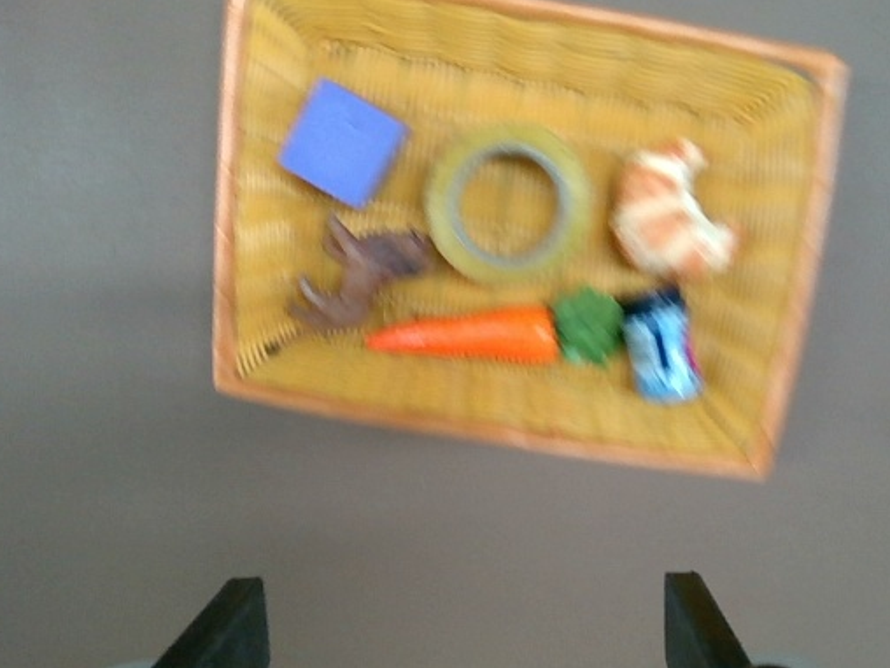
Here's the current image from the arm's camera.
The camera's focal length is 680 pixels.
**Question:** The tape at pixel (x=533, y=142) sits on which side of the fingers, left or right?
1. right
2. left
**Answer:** 1

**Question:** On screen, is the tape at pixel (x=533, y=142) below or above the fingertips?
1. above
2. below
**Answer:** 1

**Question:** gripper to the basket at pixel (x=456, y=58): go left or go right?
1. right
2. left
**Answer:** 2

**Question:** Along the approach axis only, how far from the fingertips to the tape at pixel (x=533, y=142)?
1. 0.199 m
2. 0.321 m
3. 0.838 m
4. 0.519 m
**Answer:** 2

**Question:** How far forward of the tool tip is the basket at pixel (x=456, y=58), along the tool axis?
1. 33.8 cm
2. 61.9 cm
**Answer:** 1

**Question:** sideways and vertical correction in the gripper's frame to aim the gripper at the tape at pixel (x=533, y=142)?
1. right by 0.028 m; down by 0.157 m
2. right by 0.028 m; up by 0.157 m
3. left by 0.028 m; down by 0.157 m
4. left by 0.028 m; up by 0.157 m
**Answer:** 2

